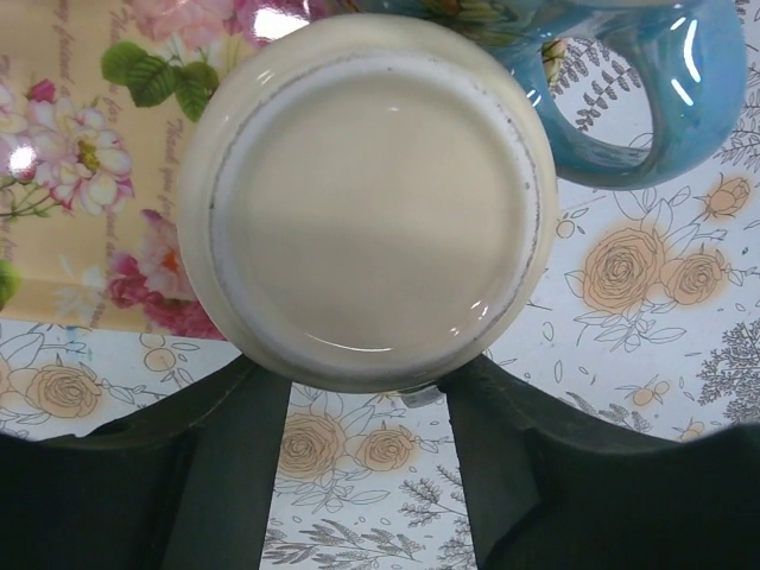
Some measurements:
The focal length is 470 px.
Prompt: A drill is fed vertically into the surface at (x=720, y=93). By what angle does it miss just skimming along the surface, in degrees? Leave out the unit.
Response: 83

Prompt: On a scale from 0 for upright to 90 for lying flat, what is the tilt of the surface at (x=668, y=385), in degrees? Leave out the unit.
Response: 90

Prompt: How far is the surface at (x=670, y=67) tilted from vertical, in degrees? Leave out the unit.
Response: 68

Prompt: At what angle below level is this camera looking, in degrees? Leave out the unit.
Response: 67

